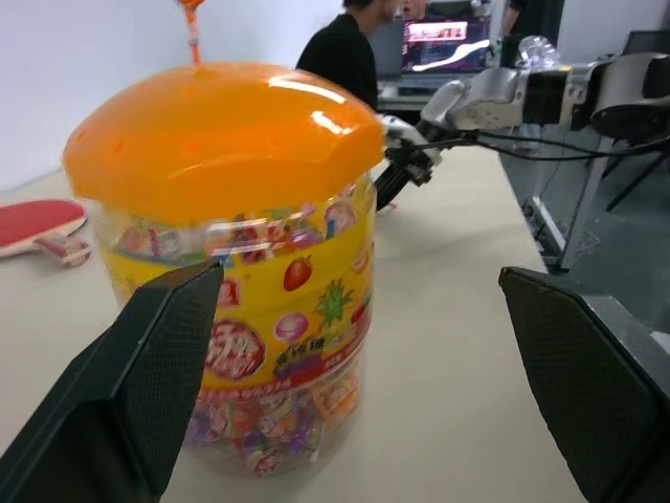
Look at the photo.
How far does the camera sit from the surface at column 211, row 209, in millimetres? 139 millimetres.
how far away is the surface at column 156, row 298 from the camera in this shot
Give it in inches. 2.8 inches.
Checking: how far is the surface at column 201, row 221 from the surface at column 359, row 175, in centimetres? 6.3 centimetres.
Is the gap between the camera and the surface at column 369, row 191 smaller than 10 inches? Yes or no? Yes.
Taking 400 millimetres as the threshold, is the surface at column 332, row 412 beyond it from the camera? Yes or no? No.
